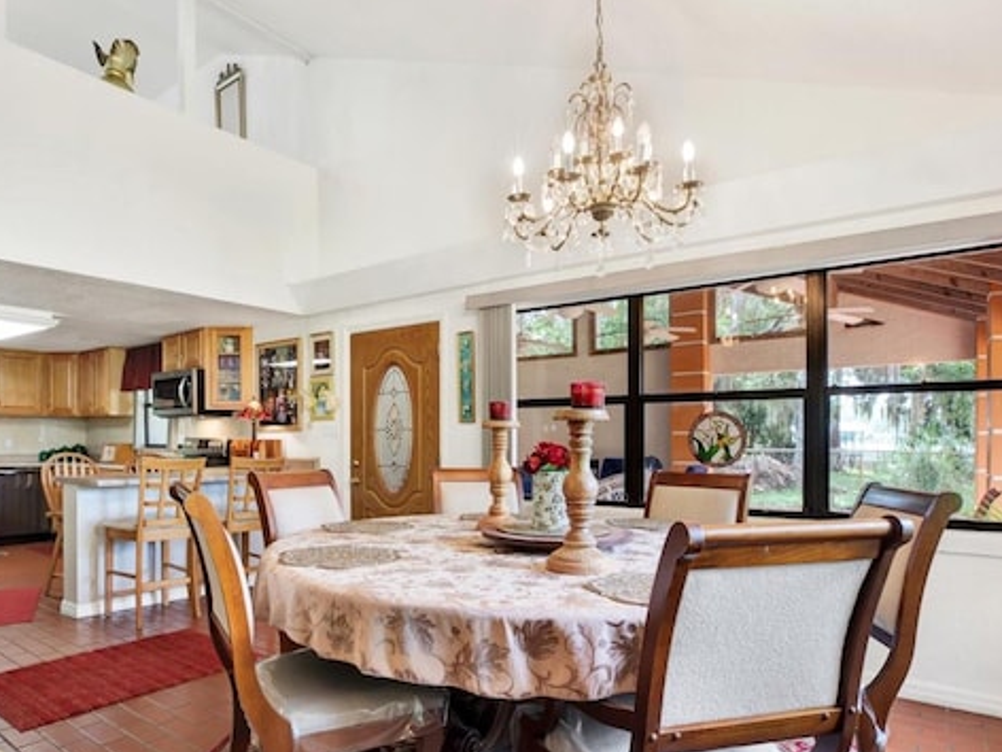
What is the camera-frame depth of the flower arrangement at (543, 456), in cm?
196.0
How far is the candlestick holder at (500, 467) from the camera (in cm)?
233.2
